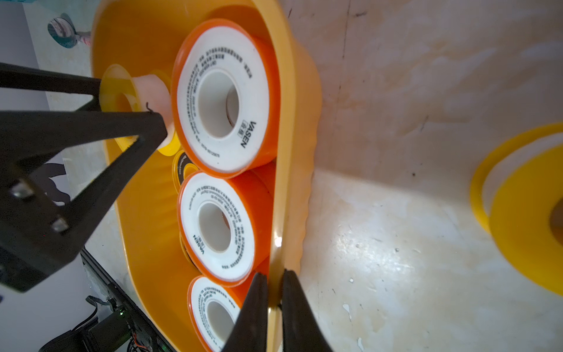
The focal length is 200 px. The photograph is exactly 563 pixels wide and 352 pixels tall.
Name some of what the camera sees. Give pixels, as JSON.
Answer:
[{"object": "storage box", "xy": [304, 90]}]

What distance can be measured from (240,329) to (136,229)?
17.6 cm

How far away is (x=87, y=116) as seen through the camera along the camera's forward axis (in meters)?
0.09

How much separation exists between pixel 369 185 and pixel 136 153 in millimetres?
140

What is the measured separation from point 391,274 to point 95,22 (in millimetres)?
245

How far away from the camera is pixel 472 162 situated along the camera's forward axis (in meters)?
0.10

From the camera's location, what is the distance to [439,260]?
11.6cm

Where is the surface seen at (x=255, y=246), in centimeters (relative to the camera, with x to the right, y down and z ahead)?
(-1.5, 3.7, 11.3)

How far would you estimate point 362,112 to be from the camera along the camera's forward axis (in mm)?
116

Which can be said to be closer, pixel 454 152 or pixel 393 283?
pixel 454 152

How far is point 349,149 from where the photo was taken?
12.5 centimetres

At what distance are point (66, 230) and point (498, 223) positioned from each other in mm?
183

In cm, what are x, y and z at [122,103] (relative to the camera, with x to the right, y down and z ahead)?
(-10.9, -4.6, 13.1)

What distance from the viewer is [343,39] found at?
112 millimetres

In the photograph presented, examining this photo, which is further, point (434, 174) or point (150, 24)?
point (150, 24)

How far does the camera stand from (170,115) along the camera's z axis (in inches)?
5.52

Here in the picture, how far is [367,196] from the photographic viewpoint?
0.414 feet

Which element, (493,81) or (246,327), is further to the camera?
(493,81)
